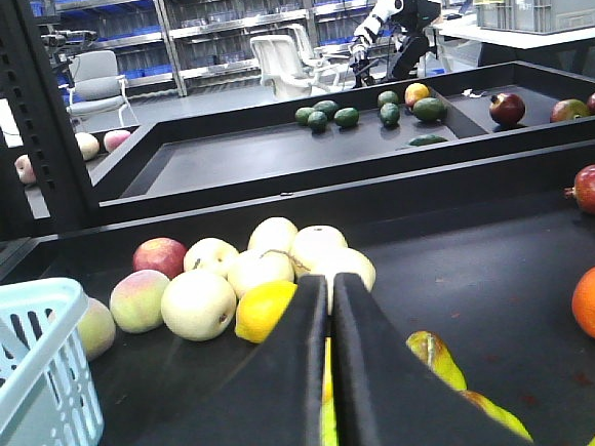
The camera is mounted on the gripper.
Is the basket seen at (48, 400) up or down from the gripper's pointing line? down
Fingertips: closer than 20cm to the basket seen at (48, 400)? no
